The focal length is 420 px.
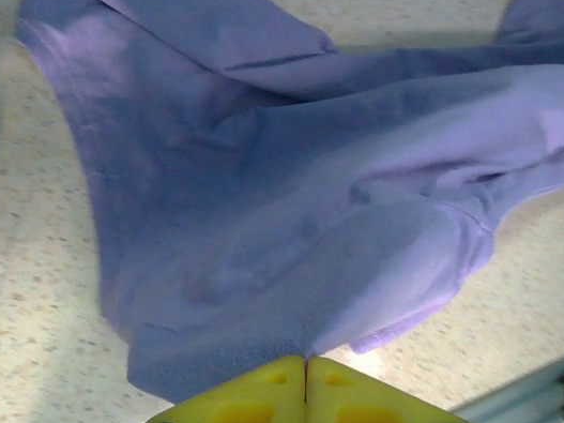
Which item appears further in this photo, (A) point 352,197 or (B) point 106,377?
(B) point 106,377

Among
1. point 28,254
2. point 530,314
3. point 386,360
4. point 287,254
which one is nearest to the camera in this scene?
point 287,254

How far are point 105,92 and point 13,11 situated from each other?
0.07 meters

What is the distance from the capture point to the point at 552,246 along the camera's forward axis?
0.42 m

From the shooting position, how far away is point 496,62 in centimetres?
39.7

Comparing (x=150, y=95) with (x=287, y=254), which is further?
(x=150, y=95)

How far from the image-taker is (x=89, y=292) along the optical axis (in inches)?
10.57

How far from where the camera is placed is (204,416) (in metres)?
0.07

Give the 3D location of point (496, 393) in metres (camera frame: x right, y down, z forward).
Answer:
(0.204, 0.173, 0.380)

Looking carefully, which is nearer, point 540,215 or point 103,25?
point 103,25

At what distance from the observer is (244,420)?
0.233 ft

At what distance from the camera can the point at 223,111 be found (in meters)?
0.30

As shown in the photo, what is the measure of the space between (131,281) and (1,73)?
149 mm

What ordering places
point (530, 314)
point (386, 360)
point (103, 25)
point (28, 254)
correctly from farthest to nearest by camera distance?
point (530, 314) > point (386, 360) > point (103, 25) > point (28, 254)

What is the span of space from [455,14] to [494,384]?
1.175ft

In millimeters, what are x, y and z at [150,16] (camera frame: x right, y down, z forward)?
(-89, -131, 288)

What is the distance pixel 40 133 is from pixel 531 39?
1.508ft

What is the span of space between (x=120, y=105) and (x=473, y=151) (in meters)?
0.22

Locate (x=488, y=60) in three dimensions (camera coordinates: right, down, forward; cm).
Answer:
(19.8, -14.4, 39.3)

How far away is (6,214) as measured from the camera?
25.7 centimetres

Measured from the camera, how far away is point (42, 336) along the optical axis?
10.10 inches

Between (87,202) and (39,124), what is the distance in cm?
5.6

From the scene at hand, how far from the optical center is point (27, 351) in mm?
253
